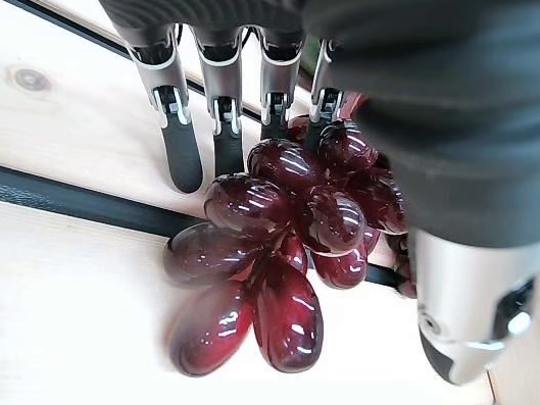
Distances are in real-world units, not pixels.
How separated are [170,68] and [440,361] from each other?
126 mm

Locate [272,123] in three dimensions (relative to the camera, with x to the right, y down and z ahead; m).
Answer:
(0.001, -0.039, 0.161)

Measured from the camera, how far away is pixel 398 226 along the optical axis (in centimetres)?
12.4

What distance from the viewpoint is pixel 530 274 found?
2.56 inches

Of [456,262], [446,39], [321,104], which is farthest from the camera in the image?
[321,104]

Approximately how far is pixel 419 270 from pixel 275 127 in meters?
0.107

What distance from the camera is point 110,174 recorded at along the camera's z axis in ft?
0.459

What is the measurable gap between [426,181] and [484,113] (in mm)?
14

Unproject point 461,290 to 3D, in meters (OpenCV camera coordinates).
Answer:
(0.042, 0.019, 0.070)

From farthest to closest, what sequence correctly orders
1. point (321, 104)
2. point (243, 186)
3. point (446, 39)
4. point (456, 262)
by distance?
point (321, 104) > point (243, 186) > point (456, 262) > point (446, 39)

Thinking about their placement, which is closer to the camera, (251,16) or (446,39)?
(446,39)

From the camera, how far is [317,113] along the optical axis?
0.478 ft

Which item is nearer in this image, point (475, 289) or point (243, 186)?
point (475, 289)

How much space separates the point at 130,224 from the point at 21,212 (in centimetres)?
3.6

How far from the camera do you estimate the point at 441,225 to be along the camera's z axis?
2.51 inches

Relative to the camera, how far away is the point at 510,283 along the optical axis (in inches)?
2.58

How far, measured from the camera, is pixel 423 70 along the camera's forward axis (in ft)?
0.160

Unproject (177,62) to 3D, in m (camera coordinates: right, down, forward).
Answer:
(-0.036, -0.054, 0.127)

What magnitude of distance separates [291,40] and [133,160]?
8.6 centimetres

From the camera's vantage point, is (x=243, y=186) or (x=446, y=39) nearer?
(x=446, y=39)

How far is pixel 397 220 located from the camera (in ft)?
0.404

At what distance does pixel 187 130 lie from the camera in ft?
0.516
